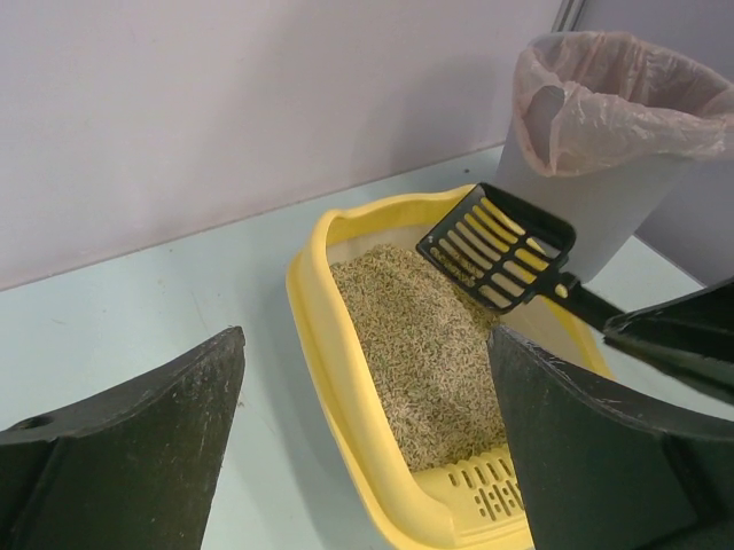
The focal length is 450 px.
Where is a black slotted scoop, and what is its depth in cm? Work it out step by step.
Location: (500, 246)
Edge pixels: (440, 221), (622, 312)
Size in the image = sqrt((622 - 440)^2 + (312 - 221)^2) = 203 px
True size ≈ 16.7 cm
Distance from the camera = focal length * true size / size in the image = 450 * 16.7 / 203 = 37.0 cm
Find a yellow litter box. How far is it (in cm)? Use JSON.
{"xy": [465, 504], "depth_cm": 34.1}
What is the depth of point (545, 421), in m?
0.10
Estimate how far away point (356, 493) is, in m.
0.42
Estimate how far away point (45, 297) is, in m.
0.53
